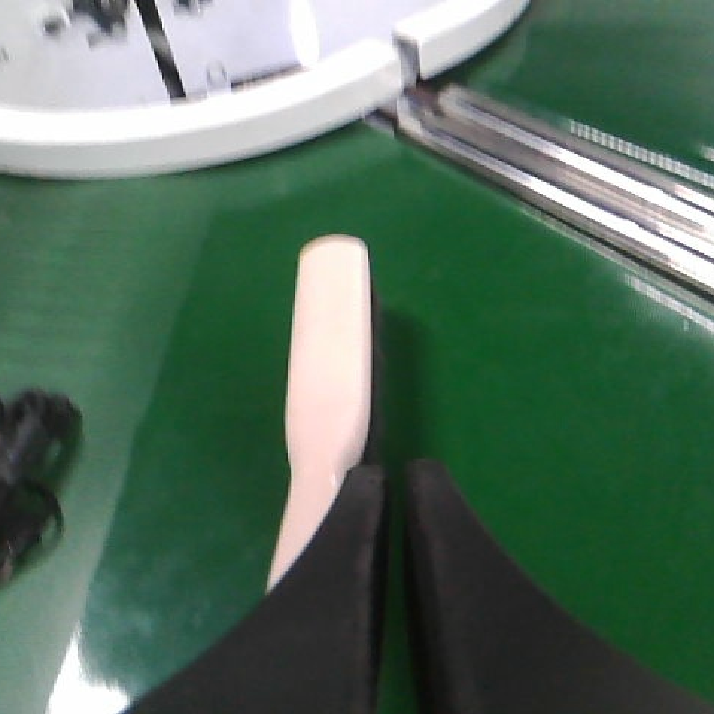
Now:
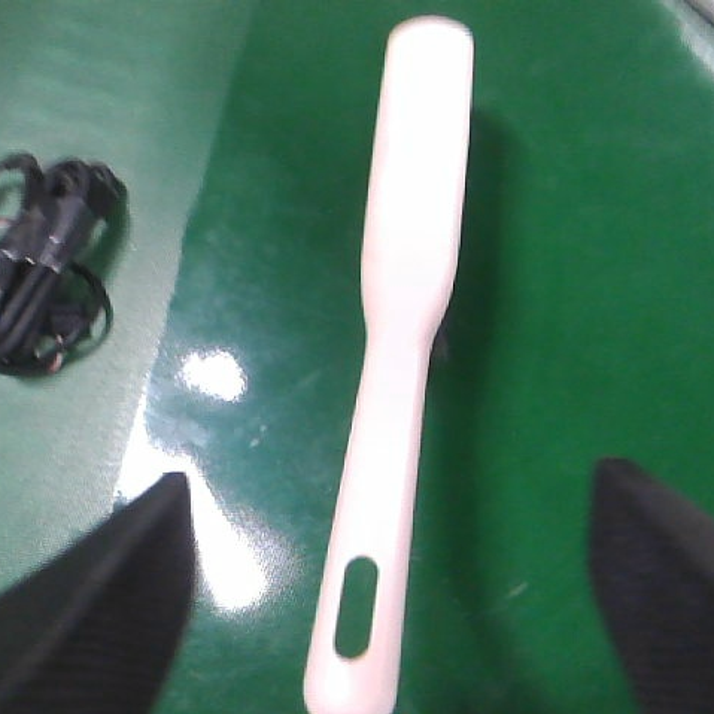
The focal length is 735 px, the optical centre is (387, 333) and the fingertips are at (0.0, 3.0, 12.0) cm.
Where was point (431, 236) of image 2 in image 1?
[342, 387]
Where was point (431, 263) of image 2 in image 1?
[344, 410]
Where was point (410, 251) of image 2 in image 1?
[325, 402]
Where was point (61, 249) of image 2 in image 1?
[16, 464]
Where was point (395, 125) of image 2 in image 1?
[308, 313]
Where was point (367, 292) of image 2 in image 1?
[290, 442]
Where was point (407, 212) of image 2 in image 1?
[320, 373]
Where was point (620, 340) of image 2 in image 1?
[539, 471]
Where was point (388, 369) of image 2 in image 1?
[308, 494]
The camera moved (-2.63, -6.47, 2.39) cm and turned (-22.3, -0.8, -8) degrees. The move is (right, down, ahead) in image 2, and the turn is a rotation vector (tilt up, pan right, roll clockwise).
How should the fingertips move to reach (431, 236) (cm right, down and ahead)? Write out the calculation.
Match in image 1: (342, 387)
Lens distortion: small
Without the rotation = (342, 387) rotated by (22.3, 0.8, 8) degrees = (364, 87)
Parallax in y = 87 − 236 = -149 px
Pixels from centre = 87 − 333 = -246 px
Depth = (focal length × move down − pixels from centre × move ahead) / parallax = (735 × (-6.47) − (-246) × 2.39) / (-149) = (-4755.45 − (-587.94)) / (-149) = -4167.51 / (-149) = 28.0 cm
Right of the camera = (x − centre x) × depth / focal length = (431 − 387) × 28.0 / 735 = 1.7 cm
Down from the camera = (y − centre y) × depth / focal length = (236 − 333) × 28.0 / 735 = -3.7 cm
Offset = (right, down, depth) − fingertips = (1.7, -3.7, 28.0) − (0.0, 3.0, 12.0) = (1.7, -6.7, 16.0) cm
Is that point where the fingertips would close? no
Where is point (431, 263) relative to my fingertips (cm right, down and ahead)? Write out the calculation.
Match in image 1: (344, 410)
Lens distortion: small
Without the rotation = (344, 410) rotated by (22.3, 0.8, 8) degrees = (363, 112)
Parallax in y = 112 − 263 = -151 px
Pixels from centre = 112 − 333 = -221 px
Depth = (focal length × move down − pixels from centre × move ahead) / parallax = (735 × (-6.47) − (-221) × 2.39) / (-151) = (-4755.45 − (-528.19)) / (-151) = -4227.26 / (-151) = 28.0 cm
Right of the camera = (x − centre x) × depth / focal length = (431 − 387) × 28.0 / 735 = 1.7 cm
Down from the camera = (y − centre y) × depth / focal length = (263 − 333) × 28.0 / 735 = -2.7 cm
Offset = (right, down, depth) − fingertips = (1.7, -2.7, 28.0) − (0.0, 3.0, 12.0) = (1.7, -5.7, 16.0) cm
Is that point where the fingertips would close? no
